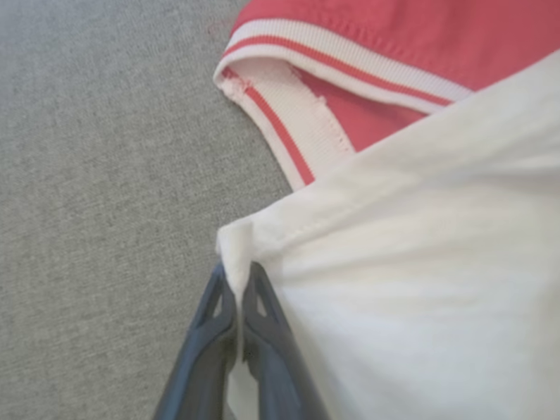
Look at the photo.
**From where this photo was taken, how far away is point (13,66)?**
~13 cm

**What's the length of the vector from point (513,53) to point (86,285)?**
~15 cm

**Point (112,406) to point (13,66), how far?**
~13 cm

